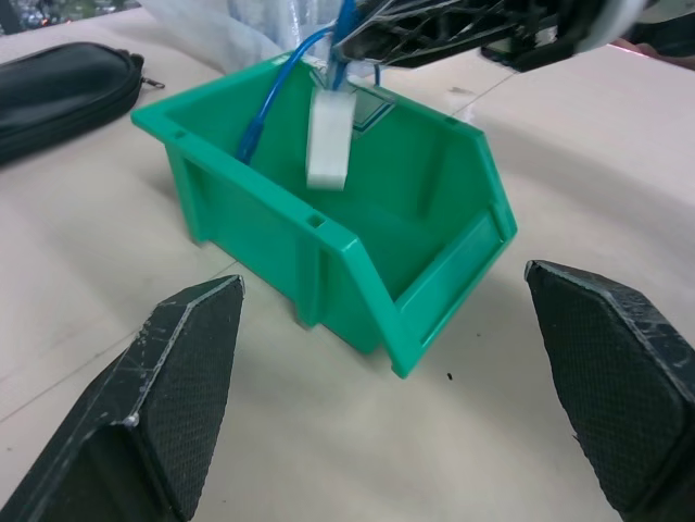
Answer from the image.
How much distance lies between the surface at column 72, row 419 and the white coupler near column 329, row 140, point to point (inches)? Use a full sentence. -> Measured point to point, the surface at column 72, row 419 and the white coupler near column 329, row 140 are 7.1 inches apart.
how much further is the white coupler near column 329, row 140 than the surface at column 72, row 419 from the cam
(Unit: inches) Use a full sentence. -> The additional distance from the camera to the white coupler near column 329, row 140, beyond the surface at column 72, row 419, is 6.2 inches.
Could you work out the distance between the surface at column 559, row 44 and the surface at column 273, row 91 (inches)? Use a full sentence. -> From the surface at column 559, row 44 to the surface at column 273, row 91 it is 6.0 inches.
How far is the surface at column 559, row 44 from me, looking through this camera (inches)? Use a full sentence. -> The camera is separated from the surface at column 559, row 44 by 5.9 inches.
So how far away from us is the surface at column 610, row 249 in this picture (inches)? Use a full sentence. -> In camera coordinates, the surface at column 610, row 249 has a depth of 11.4 inches.
